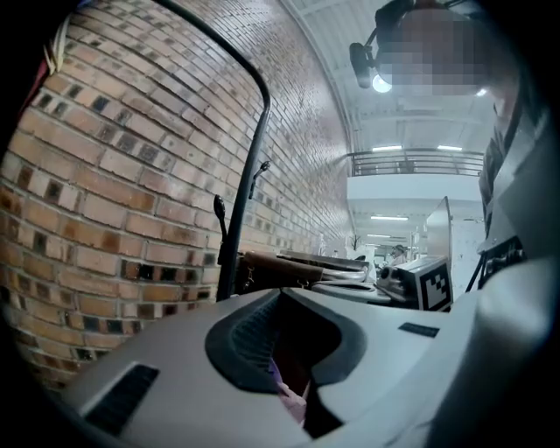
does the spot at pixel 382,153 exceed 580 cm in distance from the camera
no
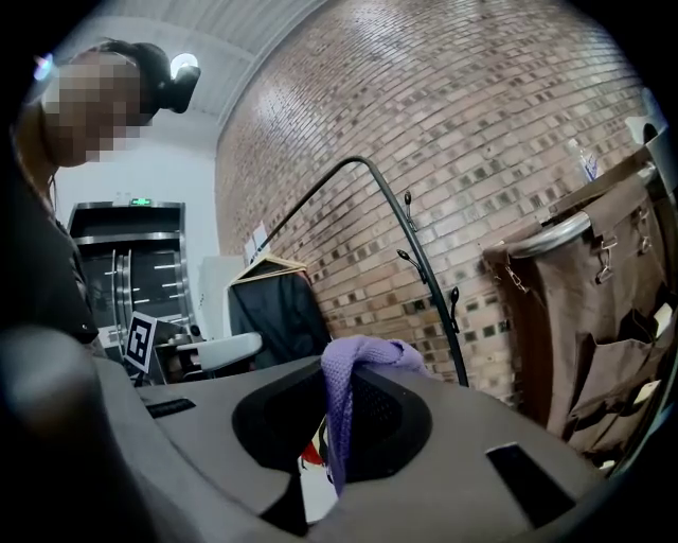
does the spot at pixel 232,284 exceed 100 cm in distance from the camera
no
